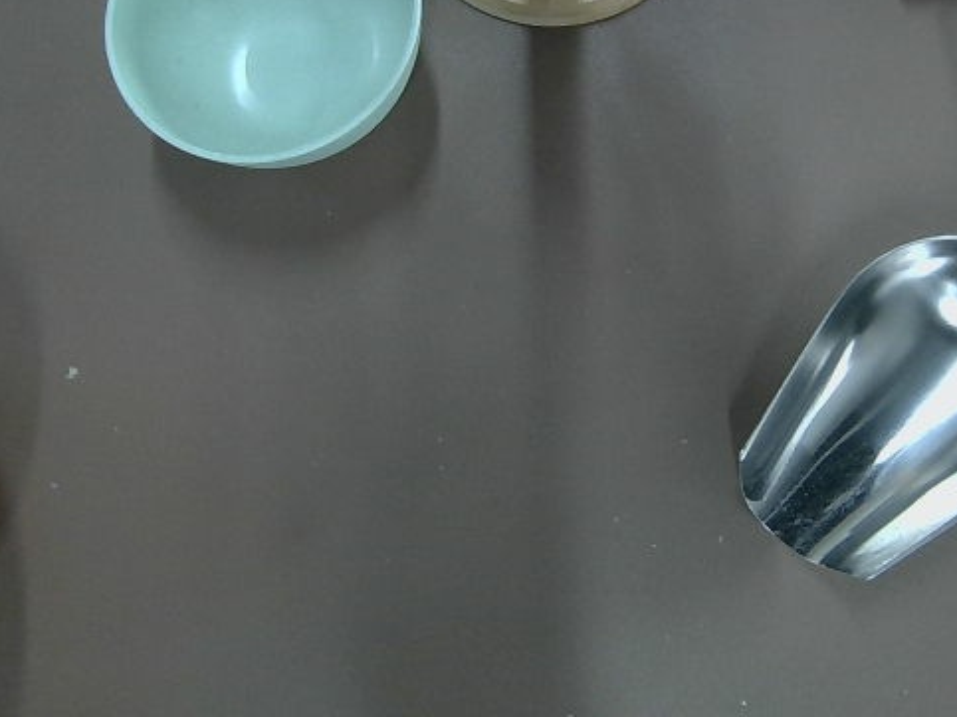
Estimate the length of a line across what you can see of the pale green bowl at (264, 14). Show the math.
Actual span ≈ 13.4 cm
Edge pixels: (106, 18), (421, 18)
Span in pixels = 421 - 106 = 315 px
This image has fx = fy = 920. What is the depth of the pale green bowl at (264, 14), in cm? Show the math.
Depth = focal length · actual span / span in pixels = 920 · 13.4 / 315 = 39.1 cm
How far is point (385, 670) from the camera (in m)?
0.38
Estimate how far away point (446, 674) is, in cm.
37.8
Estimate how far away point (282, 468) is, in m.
0.40
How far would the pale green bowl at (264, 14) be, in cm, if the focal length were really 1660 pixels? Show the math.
Depth = focal length · actual span / span in pixels = 1660 · 13.4 / 315 = 70.6 cm
